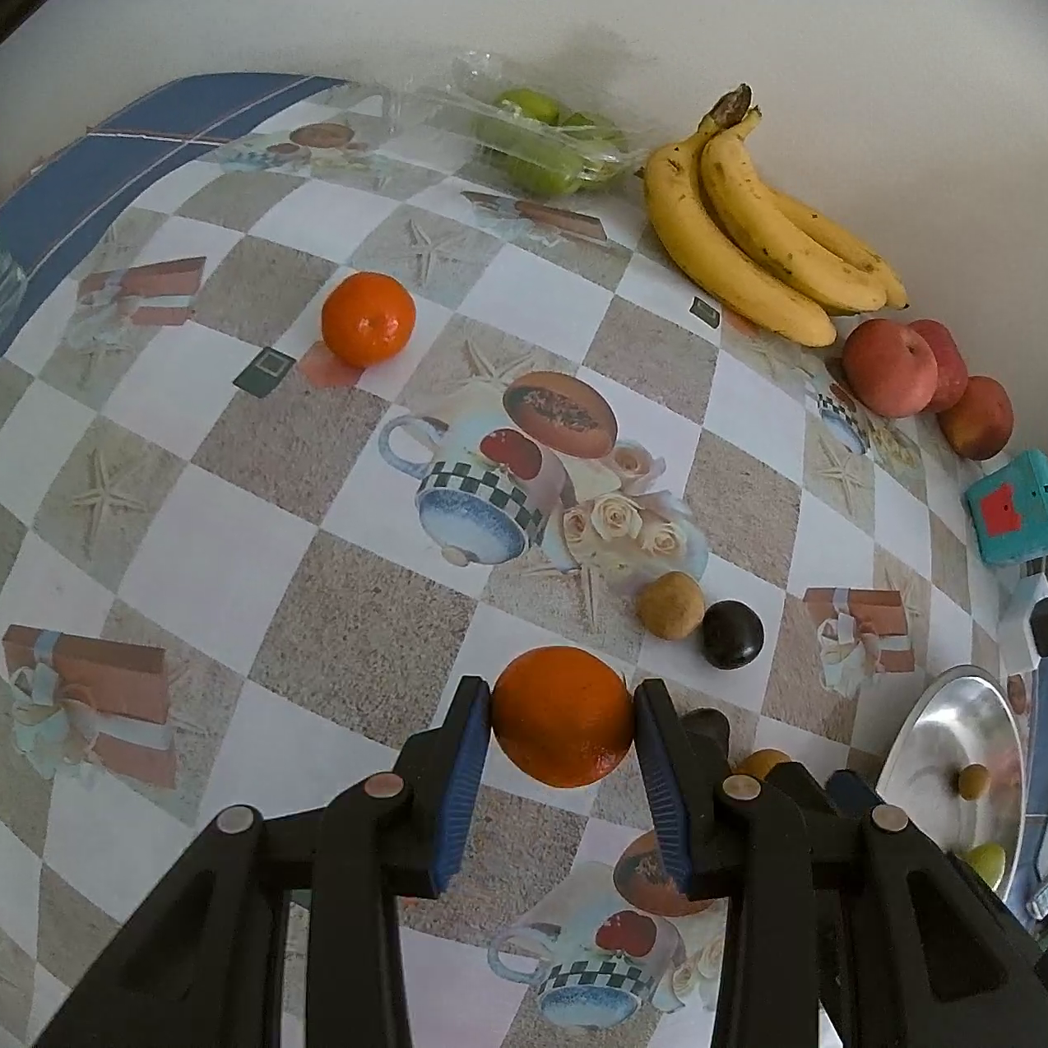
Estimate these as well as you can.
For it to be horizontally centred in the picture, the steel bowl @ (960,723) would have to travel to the left.
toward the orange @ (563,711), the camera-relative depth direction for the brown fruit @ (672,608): closer
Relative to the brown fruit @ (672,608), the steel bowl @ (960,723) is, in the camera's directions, 22.7 centimeters right, 9.2 centimeters down and 5.7 centimeters forward.
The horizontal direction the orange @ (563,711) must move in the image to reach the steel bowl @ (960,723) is right.
